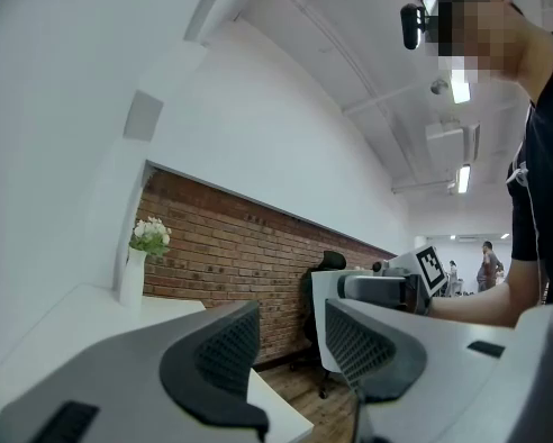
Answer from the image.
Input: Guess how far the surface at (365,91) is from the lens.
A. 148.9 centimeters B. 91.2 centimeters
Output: A.
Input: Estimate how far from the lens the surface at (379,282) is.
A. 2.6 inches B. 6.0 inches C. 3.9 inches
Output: B.
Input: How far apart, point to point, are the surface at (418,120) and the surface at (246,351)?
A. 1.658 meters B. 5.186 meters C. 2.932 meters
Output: C.
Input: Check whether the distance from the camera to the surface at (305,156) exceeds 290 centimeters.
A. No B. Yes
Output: A.
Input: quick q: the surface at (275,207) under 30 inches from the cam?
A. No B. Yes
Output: A.
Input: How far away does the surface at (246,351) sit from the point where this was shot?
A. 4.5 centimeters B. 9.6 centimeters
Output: B.
